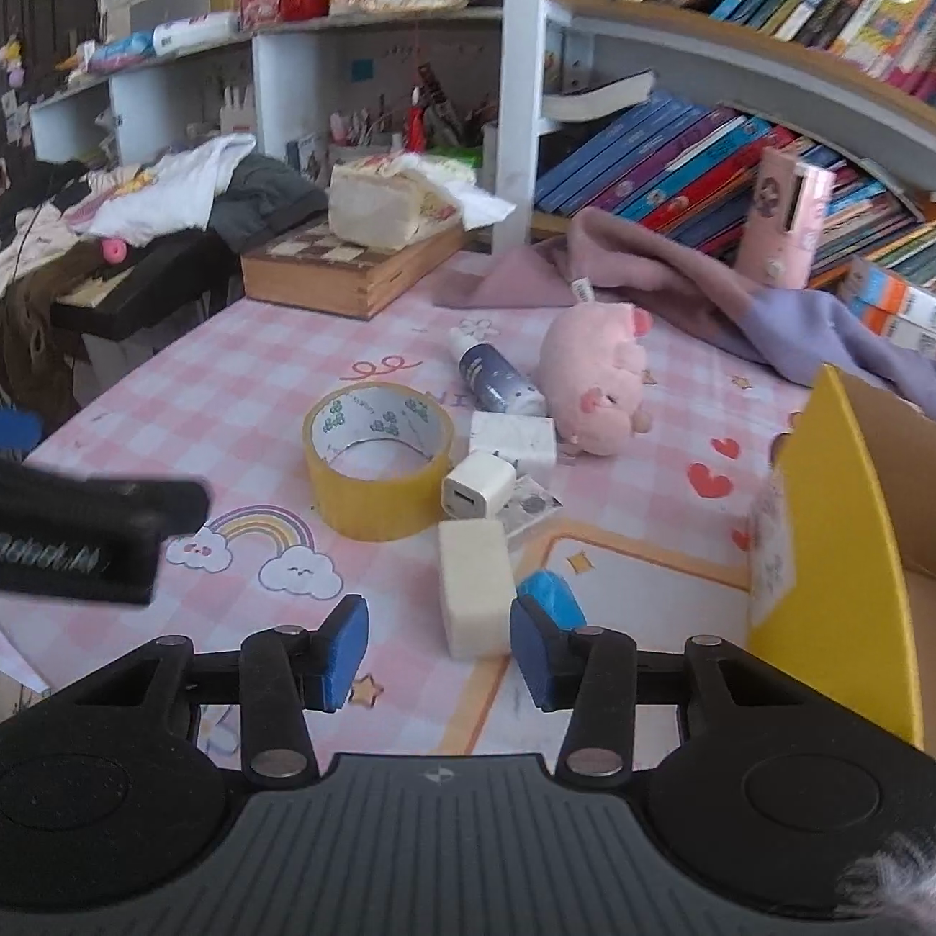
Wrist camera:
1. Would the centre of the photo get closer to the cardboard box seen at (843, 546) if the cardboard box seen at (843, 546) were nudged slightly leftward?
Yes
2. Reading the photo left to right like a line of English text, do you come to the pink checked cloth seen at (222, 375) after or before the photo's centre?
Before
